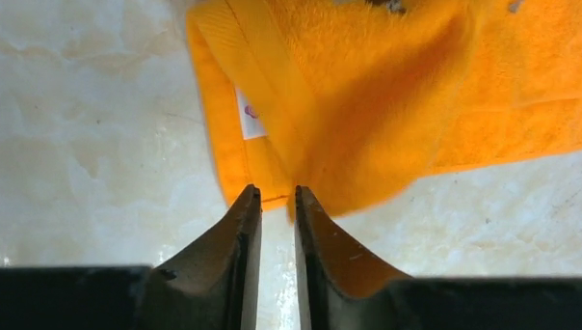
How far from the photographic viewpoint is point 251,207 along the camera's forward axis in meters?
0.120

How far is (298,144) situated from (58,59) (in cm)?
10.7

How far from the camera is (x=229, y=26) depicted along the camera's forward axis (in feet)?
0.527

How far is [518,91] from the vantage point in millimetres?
235

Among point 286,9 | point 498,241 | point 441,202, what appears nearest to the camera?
point 286,9

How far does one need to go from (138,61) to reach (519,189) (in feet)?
0.831

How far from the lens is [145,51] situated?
0.171 meters

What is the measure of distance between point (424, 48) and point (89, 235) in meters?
0.180

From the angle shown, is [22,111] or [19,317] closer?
[19,317]

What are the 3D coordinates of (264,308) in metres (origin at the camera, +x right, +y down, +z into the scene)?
(-0.017, 0.090, 0.265)

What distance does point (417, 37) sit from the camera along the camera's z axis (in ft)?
0.562

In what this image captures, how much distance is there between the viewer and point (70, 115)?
17.4 cm

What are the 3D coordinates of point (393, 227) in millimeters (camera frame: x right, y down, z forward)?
(64, 39, 266)

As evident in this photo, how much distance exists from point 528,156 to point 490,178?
0.027m

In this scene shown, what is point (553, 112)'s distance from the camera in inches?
9.93

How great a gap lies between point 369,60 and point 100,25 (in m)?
0.110

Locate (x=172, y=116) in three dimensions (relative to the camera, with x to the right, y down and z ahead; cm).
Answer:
(-5.4, -2.2, 18.8)

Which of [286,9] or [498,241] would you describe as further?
[498,241]

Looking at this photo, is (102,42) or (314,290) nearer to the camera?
(314,290)

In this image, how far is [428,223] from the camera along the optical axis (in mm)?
273

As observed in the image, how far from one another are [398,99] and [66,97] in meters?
0.140

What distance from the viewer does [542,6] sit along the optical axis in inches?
8.30

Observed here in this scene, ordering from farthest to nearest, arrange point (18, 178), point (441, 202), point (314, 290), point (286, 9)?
point (441, 202) > point (18, 178) > point (286, 9) > point (314, 290)
